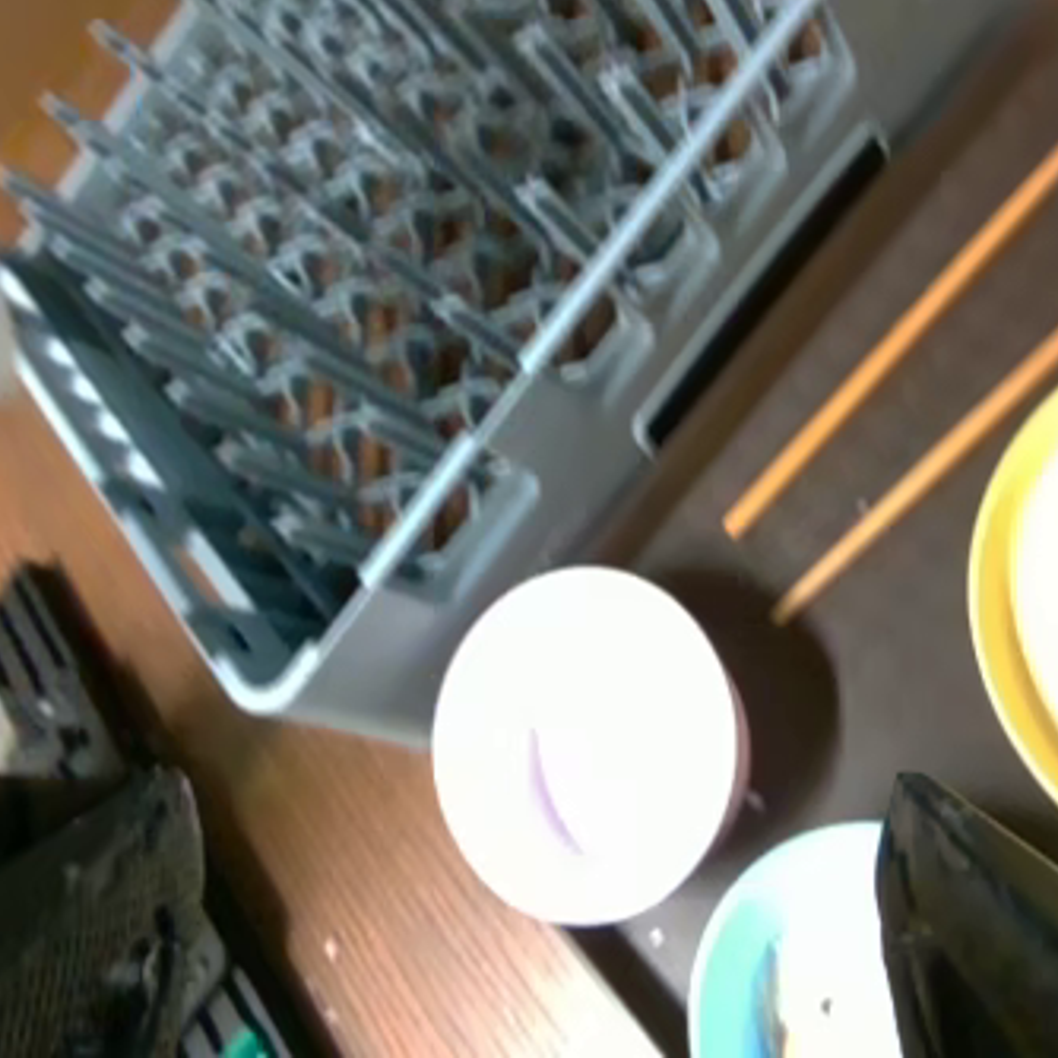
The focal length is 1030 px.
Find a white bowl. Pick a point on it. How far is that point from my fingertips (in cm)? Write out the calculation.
Where the fingertips would meet: pixel (524, 861), depth ≈ 9.5 cm
White bowl: pixel (587, 745), depth ≈ 40.0 cm
Ahead = object depth - fingertip depth = 40.0 - 9.5 = 30.5 cm
Right of the fingertips ≈ 2.4 cm
Down from the fingertips ≈ 6.7 cm
Distance = √(ahead² + right² + down²) = √(30.5² + 2.4² + 6.7²) = 31.3 cm
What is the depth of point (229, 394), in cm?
55.0
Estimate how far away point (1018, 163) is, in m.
0.382
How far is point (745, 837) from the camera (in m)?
0.365
